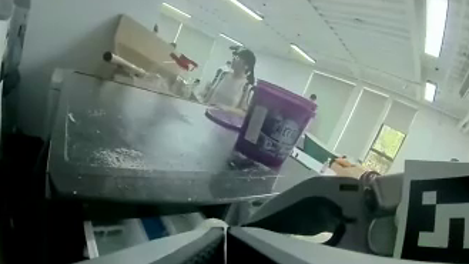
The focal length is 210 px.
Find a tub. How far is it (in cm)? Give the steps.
Location: (272, 122)
Endpoints: (245, 116), (298, 137)
Size in pixels = √((298 - 245)² + (137 - 116)²) = 57 px
Actual size ≈ 12.8 cm
Distance = focal length · actual size / size in pixels = 210 · 12.8 / 57 = 47.2 cm
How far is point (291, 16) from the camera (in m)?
3.82
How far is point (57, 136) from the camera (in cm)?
22.8
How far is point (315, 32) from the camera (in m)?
4.00
